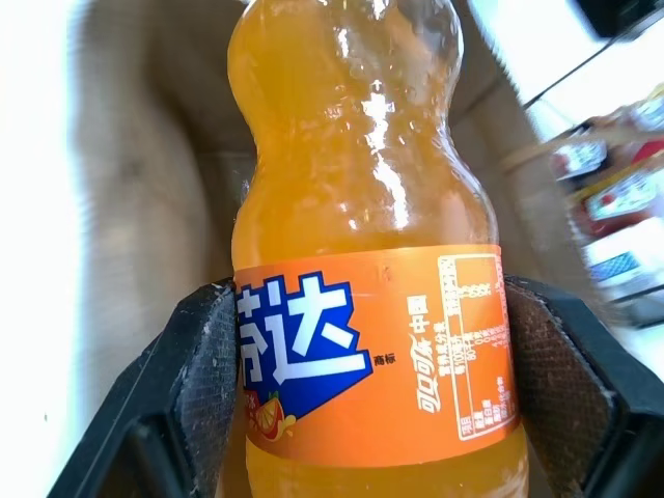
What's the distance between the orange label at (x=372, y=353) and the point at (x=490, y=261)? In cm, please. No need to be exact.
3 cm
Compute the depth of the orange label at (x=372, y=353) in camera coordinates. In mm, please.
70 mm
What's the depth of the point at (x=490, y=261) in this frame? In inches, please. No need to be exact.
3 in
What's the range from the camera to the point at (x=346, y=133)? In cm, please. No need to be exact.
9 cm
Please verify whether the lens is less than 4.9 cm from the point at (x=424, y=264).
no
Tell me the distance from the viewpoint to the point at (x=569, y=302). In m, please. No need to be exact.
0.08 m
